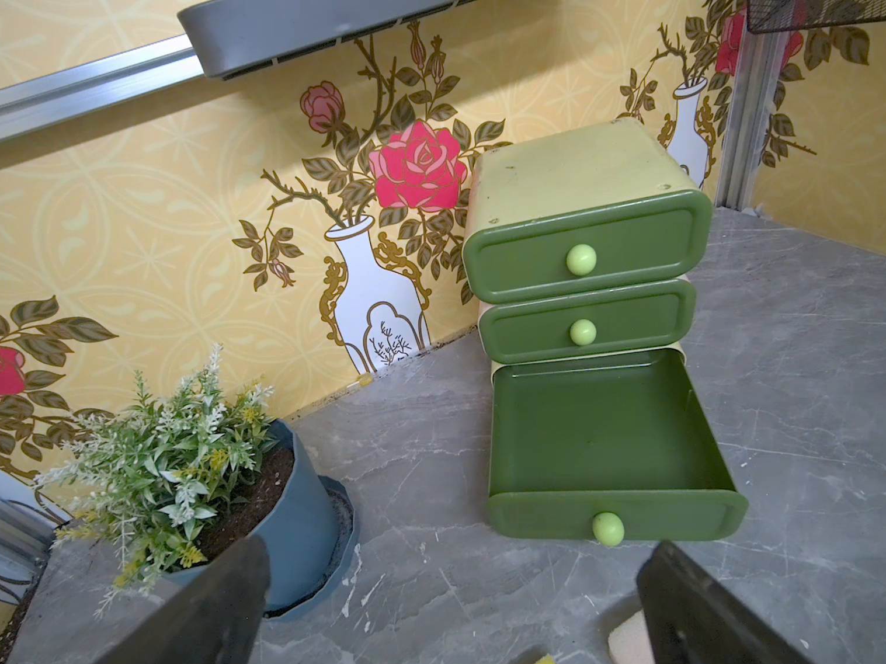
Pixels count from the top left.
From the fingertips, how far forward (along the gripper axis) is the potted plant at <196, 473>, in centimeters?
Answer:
14.7 centimeters
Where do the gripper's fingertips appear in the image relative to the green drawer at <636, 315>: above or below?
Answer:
below
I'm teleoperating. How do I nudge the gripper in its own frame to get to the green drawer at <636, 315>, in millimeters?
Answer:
166 millimeters right, then 49 millimeters down, then 254 millimeters forward
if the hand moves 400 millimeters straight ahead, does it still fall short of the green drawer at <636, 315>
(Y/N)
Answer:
N
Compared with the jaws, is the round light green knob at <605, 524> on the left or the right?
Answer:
right
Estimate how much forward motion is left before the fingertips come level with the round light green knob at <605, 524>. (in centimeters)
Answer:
14.8 centimeters
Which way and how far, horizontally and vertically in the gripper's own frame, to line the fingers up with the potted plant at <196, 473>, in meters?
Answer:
0.180 meters left, then 0.118 meters down
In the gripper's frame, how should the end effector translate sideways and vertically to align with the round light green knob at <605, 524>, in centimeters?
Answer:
12.2 centimeters right, then 16.8 centimeters down
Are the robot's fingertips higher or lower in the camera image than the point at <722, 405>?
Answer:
lower
